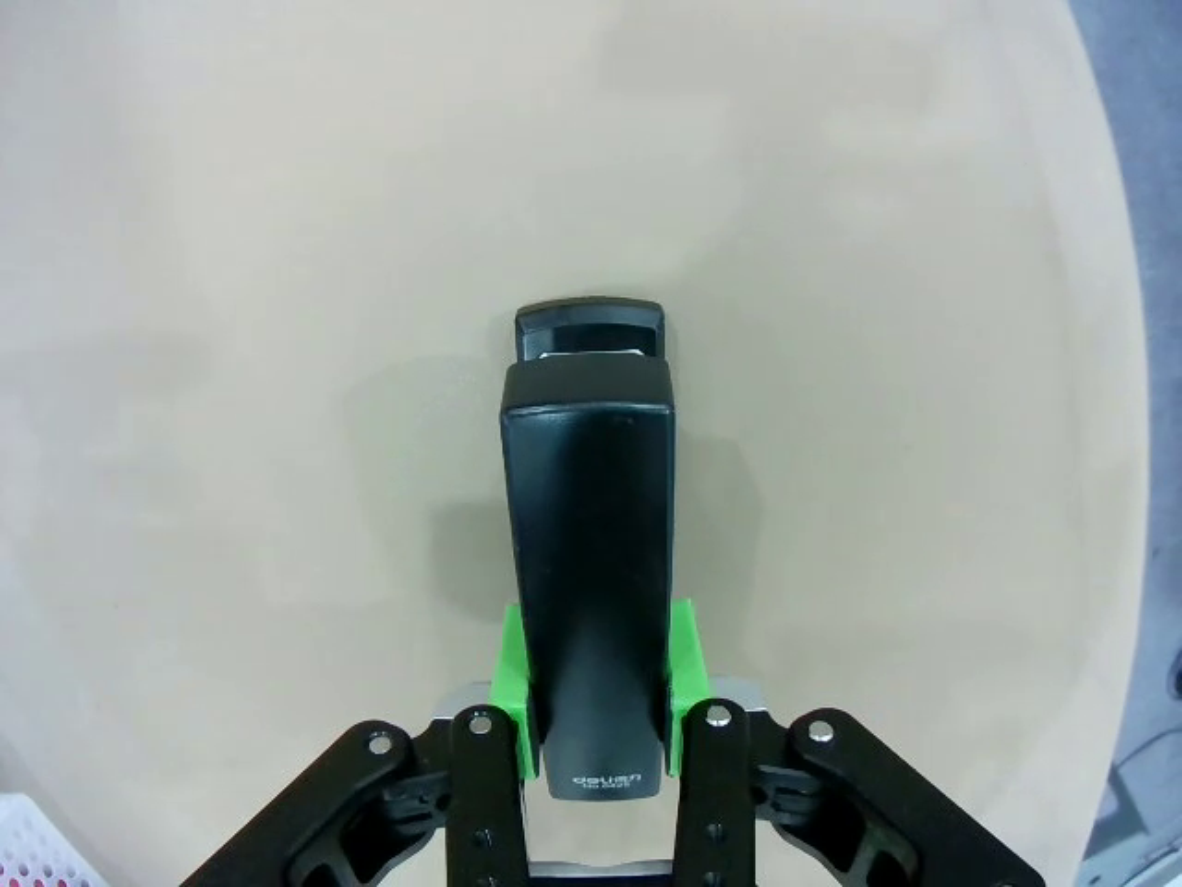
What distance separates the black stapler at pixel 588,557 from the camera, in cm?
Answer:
Approximately 10.6cm.
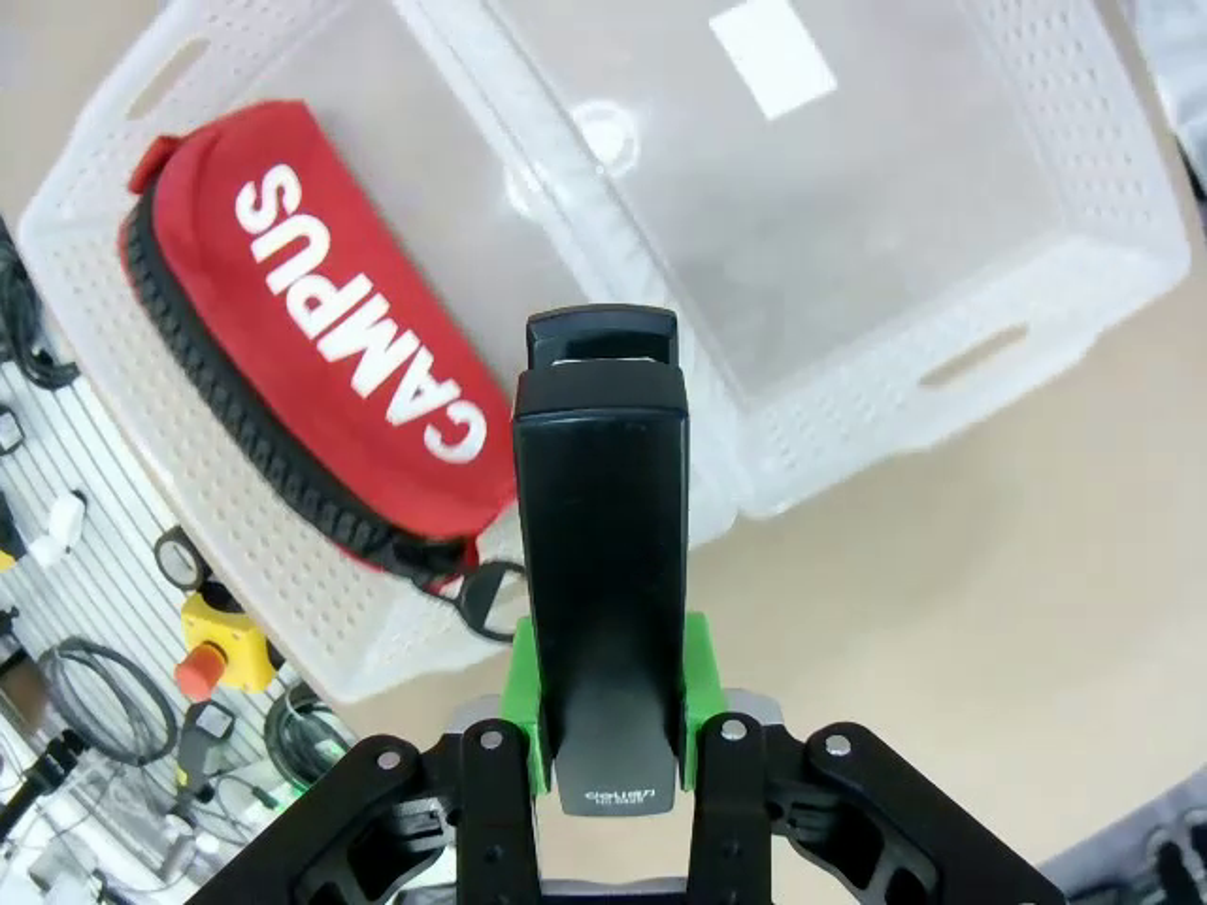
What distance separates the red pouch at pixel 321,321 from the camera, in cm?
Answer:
Approximately 24.7cm.
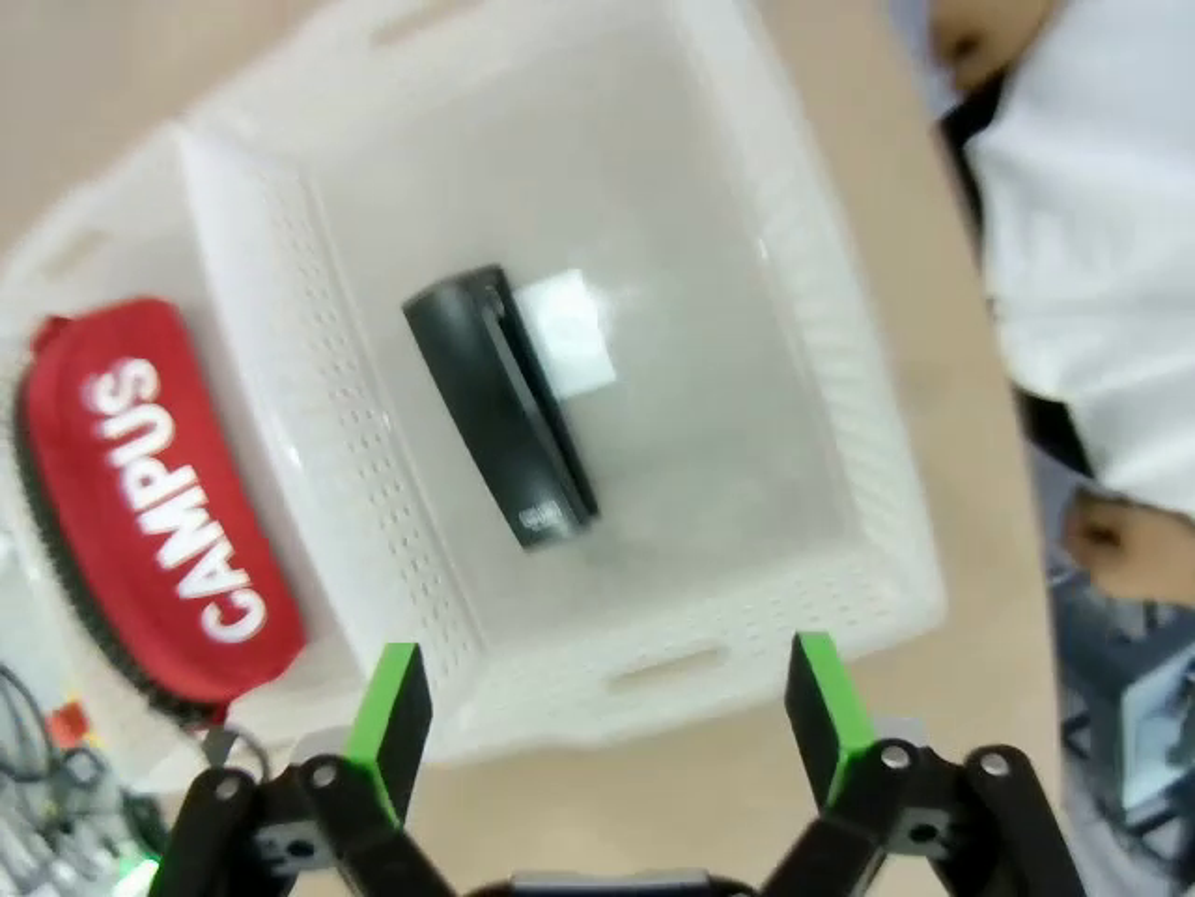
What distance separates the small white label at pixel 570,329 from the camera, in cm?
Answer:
Approximately 28.9cm.
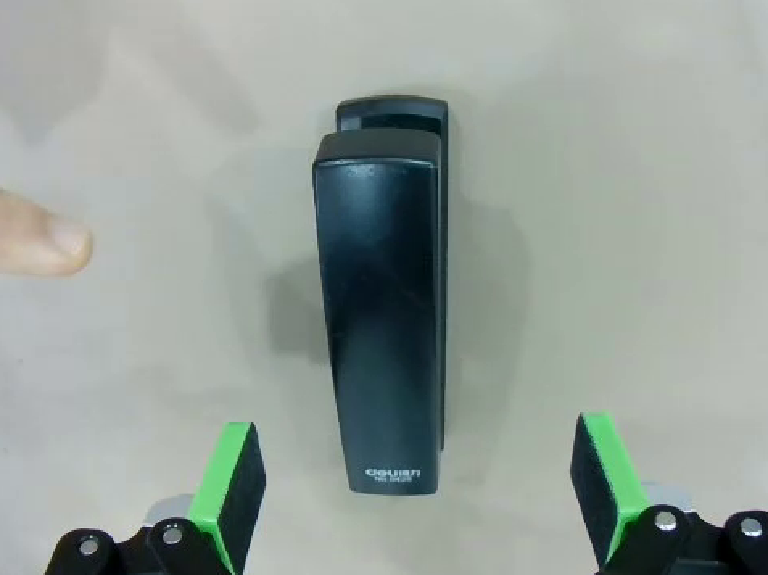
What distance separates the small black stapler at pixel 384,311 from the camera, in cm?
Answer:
Approximately 13.7cm.
